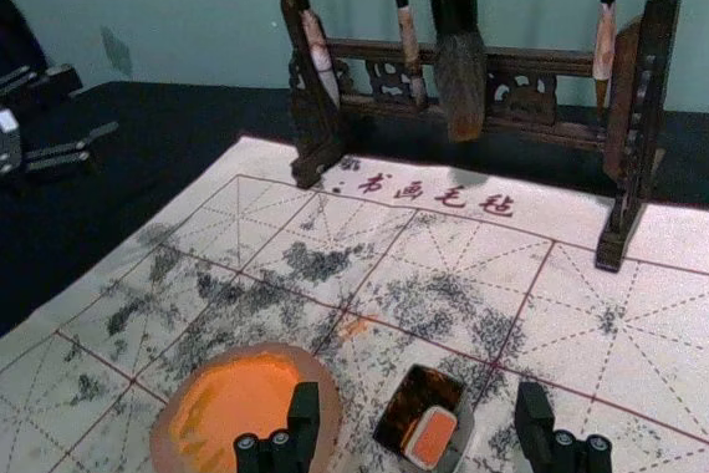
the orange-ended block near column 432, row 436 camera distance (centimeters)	16.6
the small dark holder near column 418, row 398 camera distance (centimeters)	20.4
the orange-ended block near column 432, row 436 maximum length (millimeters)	20
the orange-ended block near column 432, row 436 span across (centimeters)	1.2
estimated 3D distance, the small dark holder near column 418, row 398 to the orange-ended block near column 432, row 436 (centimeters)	3.8
